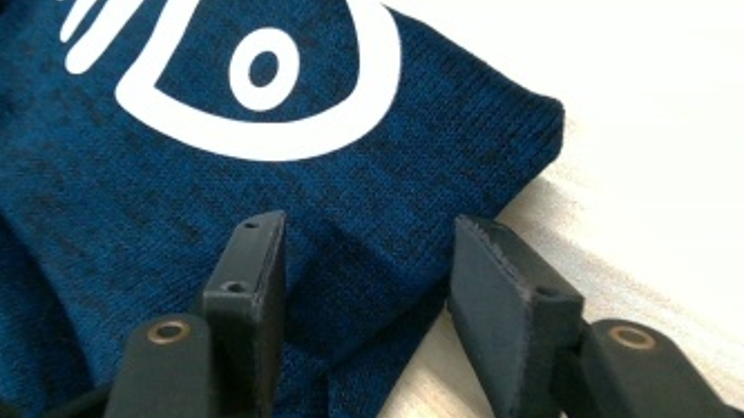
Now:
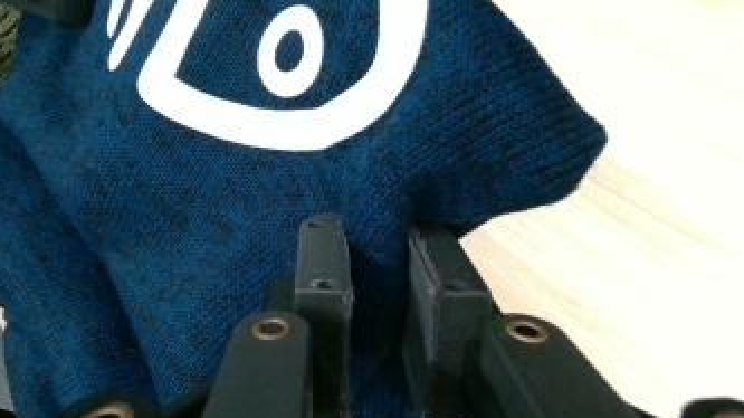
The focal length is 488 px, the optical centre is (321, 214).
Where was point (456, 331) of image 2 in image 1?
on the gripper
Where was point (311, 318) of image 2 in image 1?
on the gripper
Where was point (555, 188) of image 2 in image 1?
on the gripper
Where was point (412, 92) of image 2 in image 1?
moved
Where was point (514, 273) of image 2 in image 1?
out of view
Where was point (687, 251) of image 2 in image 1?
out of view
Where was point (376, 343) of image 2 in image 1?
moved
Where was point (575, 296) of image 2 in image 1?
out of view
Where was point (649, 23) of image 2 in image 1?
out of view
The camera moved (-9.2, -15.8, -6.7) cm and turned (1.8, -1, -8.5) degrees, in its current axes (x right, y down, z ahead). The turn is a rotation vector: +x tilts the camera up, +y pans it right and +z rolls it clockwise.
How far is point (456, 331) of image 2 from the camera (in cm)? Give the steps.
Same point in image 1: it moves with the camera, so can't triangulate
Estimated depth ≈ 7.3 cm
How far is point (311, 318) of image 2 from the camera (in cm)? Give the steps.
Same point in image 1: it moves with the camera, so can't triangulate
Estimated depth ≈ 7.4 cm
